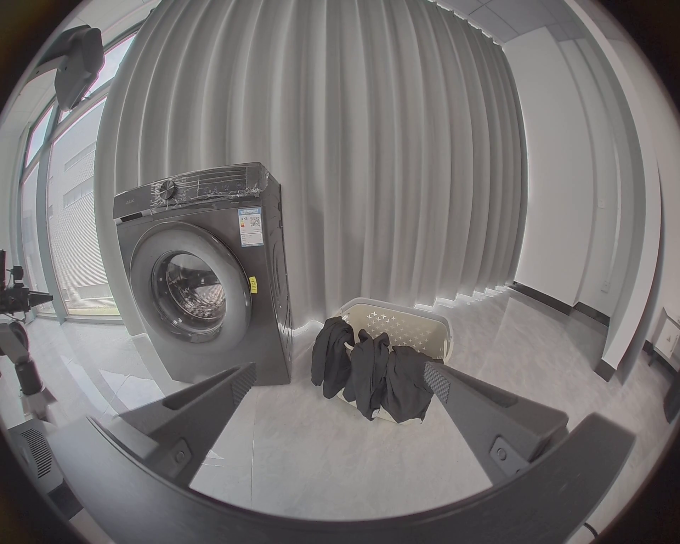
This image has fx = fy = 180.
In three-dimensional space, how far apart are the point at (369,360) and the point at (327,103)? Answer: About 112.2 cm.
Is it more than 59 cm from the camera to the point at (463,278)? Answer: Yes.
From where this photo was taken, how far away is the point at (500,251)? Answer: About 136.8 cm.
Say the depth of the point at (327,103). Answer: About 72.5 cm.
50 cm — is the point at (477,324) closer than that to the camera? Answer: No.
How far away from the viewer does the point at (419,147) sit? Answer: About 93.6 cm.
